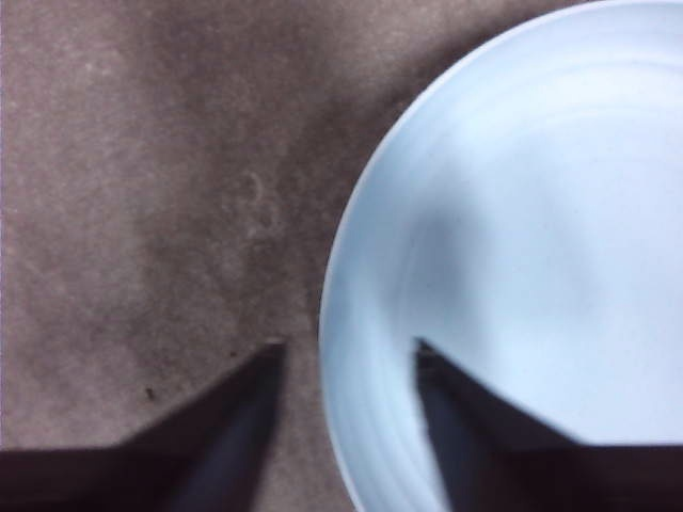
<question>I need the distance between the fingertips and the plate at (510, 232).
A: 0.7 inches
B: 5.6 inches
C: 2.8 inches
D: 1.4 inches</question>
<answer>C</answer>
